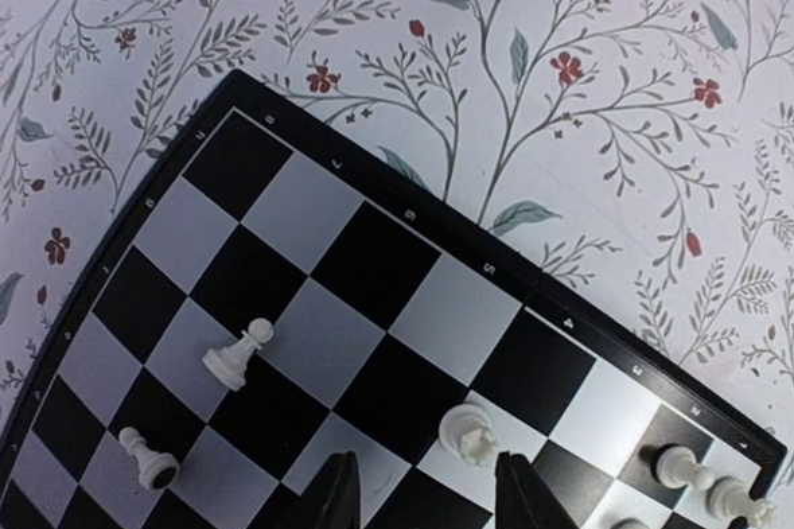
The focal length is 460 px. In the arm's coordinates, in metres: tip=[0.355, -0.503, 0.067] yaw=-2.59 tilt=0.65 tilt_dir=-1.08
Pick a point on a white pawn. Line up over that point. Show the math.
White pawn: at (225, 362)
Where the gripper would land: (421, 432)
Offset right in the image ≈ -0.060 m
Offset up in the image ≈ 0.021 m
Image right, in the arm's axes = (cos(yaw), sin(yaw)) = (cos(-2.59), sin(-2.59)) = (-0.852, -0.524)
Image up, in the arm's axes = (-sin(yaw), cos(yaw)) = (0.524, -0.852)
Move = offset right × image right + offset up × image up = -0.060 × (-0.852, -0.524) + 0.021 × (0.524, -0.852) = (0.062, 0.014) m
New position = tip + move = (0.355, -0.503) + (0.062, 0.014) = (0.417, -0.489) m
Distance to move = √(0.062² + 0.014²) = 0.064 m
Lined up already (within 0.02 m)? 0.064 ≥ 0.02, so no
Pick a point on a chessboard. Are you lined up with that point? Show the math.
Chessboard: at (405, 314)
Where the gripper would land: (421, 432)
Offset right in the image ≈ -0.005 m
Offset up in the image ≈ 0.038 m
Image right, in the arm's axes = (cos(yaw), sin(yaw)) = (cos(-2.59), sin(-2.59)) = (-0.852, -0.524)
Image up, in the arm's axes = (-sin(yaw), cos(yaw)) = (0.524, -0.852)
Move = offset right × image right + offset up × image up = -0.005 × (-0.852, -0.524) + 0.038 × (0.524, -0.852) = (0.024, -0.030) m
New position = tip + move = (0.355, -0.503) + (0.024, -0.030) = (0.379, -0.533) m
Distance to move = √(0.024² + (-0.030)²) = 0.038 m
Lined up (within 0.02 m)? 0.038 ≥ 0.02, so no
